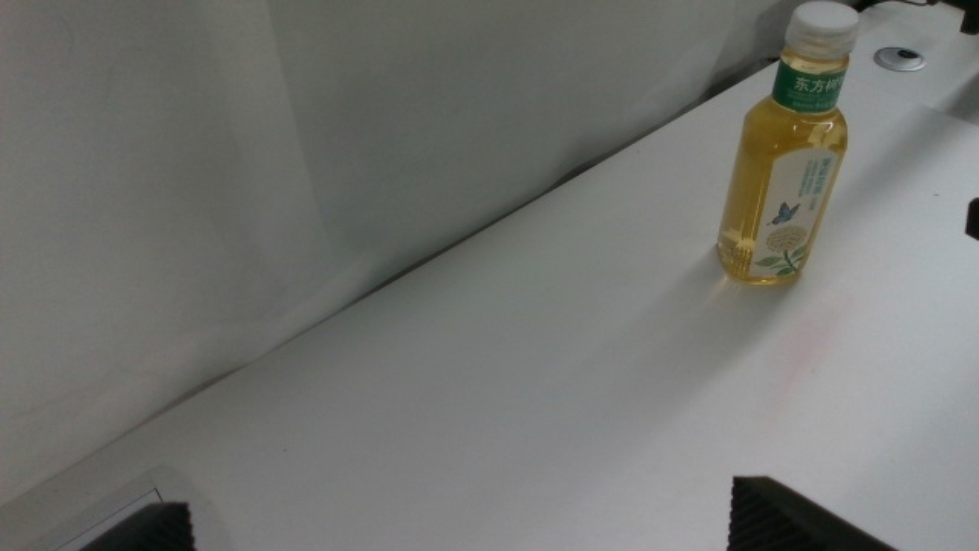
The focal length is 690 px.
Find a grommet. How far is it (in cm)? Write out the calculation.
Position in the image: (898, 57)
Opposite edges: (874, 58), (924, 58)
Size in the image = 924 − 874 = 50 px
True size ≈ 5.0 cm
Distance = focal length × true size ÷ size in the image = 690 × 5.0 ÷ 50 = 69.0 cm
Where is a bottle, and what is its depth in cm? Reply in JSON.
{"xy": [785, 169], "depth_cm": 45.1}
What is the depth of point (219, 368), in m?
0.49
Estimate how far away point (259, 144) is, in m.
0.40
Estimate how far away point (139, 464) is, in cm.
47.0
